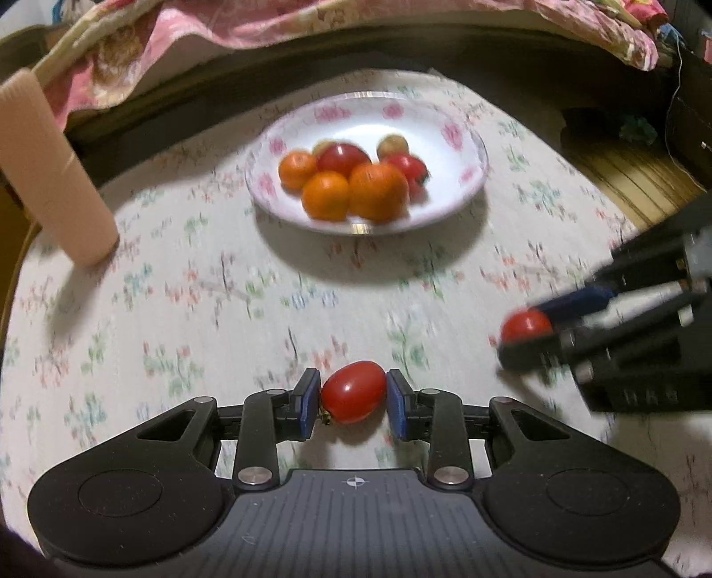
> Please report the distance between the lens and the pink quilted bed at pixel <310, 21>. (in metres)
0.250 metres
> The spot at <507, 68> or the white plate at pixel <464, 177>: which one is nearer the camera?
the white plate at pixel <464, 177>
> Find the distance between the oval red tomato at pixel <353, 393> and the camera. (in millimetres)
145 millimetres
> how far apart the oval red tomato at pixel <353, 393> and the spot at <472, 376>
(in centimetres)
7.1 centimetres
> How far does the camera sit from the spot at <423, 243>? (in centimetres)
22.2 centimetres
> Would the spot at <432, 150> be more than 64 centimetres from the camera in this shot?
no
